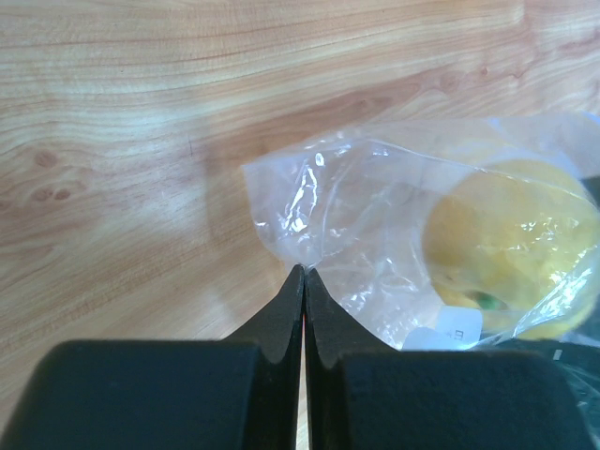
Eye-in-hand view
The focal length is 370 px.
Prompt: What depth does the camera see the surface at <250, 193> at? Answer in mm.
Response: Depth: 156 mm.

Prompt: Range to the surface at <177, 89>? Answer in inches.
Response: It's about 5.1 in away.

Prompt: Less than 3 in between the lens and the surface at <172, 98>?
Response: No.

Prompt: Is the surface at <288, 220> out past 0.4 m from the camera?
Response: No.

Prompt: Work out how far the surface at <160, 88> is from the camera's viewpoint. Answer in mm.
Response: Estimated at 126 mm.

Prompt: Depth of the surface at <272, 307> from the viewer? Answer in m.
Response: About 0.102 m.

